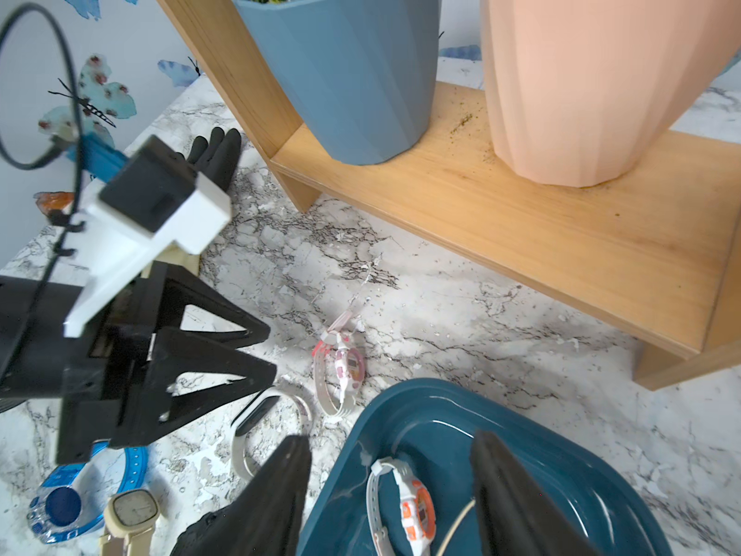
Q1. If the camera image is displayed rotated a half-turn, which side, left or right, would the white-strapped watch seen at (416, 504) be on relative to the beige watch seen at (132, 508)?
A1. Left.

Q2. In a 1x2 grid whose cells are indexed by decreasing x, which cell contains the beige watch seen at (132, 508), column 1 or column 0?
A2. Column 1.

